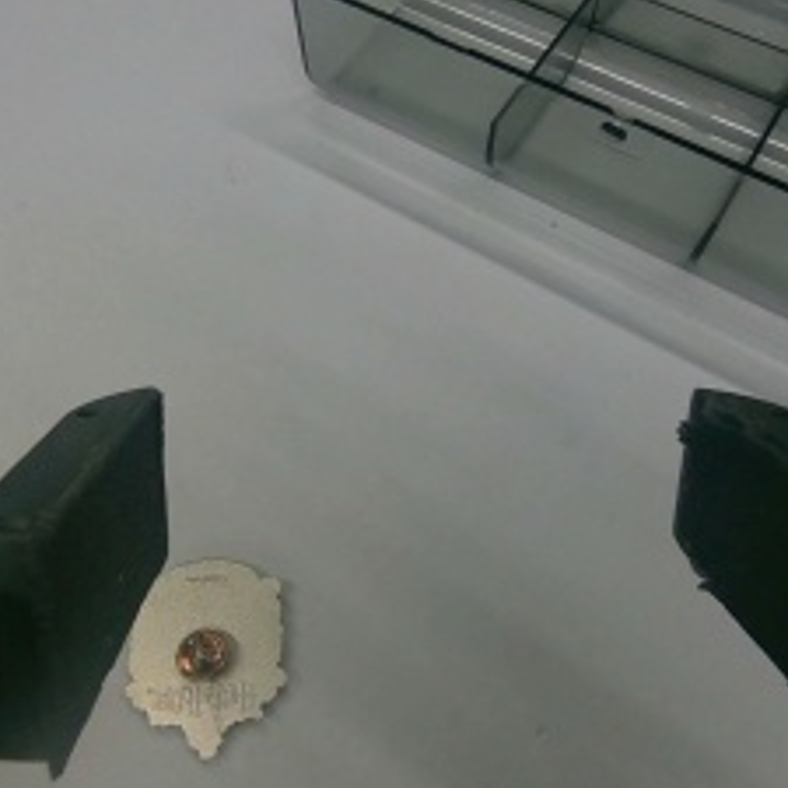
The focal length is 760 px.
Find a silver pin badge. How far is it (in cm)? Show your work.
Pixel: (208, 684)
Edges: (157, 722), (260, 576)
Size in the image = sqrt((260 - 157)^2 + (722 - 576)^2) = 179 px
True size: about 3.7 cm
Depth = focal length * true size / size in the image = 760 * 3.7 / 179 = 15.7 cm
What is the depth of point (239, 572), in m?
0.17
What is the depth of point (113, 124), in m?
0.23
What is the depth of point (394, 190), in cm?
21.7
